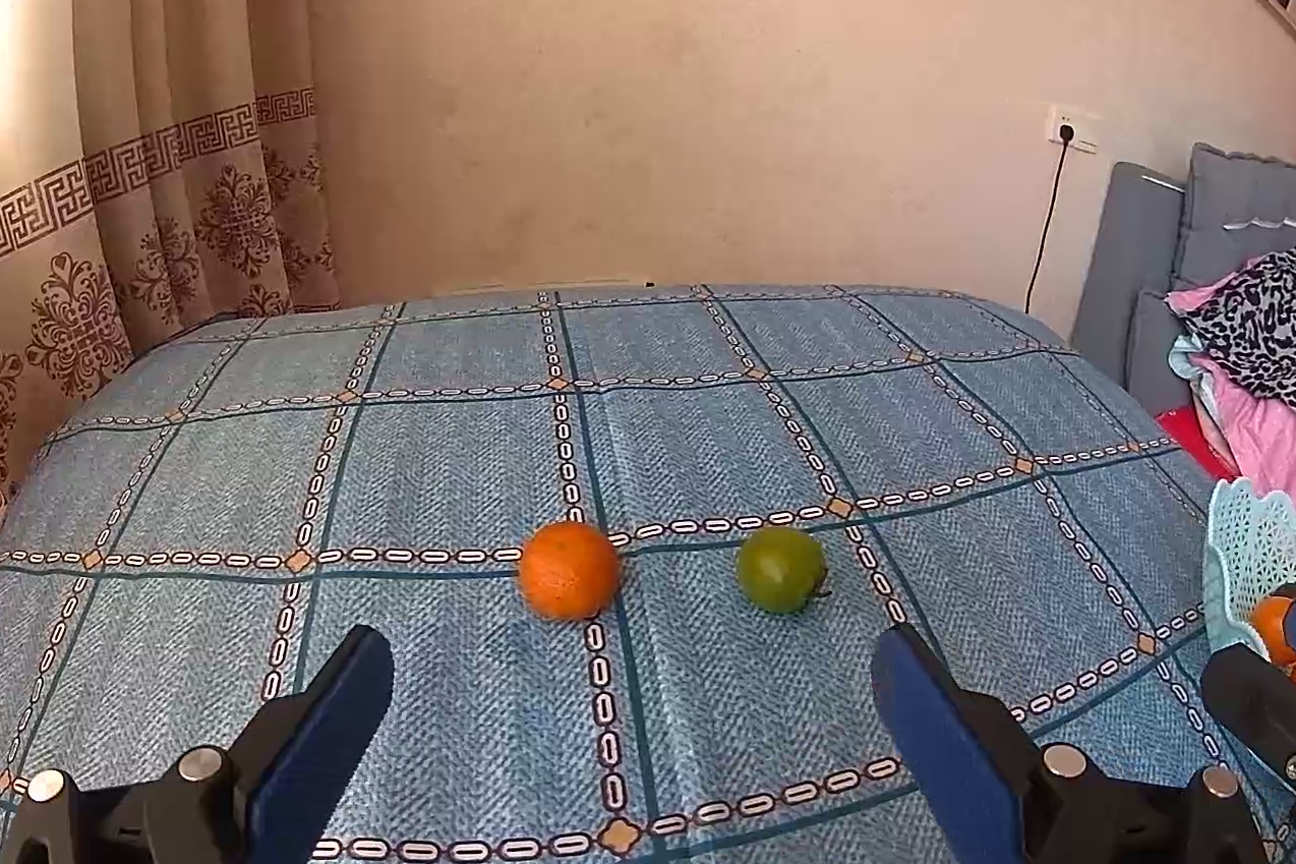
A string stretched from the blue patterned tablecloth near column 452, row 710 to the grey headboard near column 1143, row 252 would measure 171 centimetres.
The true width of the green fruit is 4 centimetres.
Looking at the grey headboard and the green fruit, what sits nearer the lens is the green fruit.
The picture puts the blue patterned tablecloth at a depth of 21 centimetres.
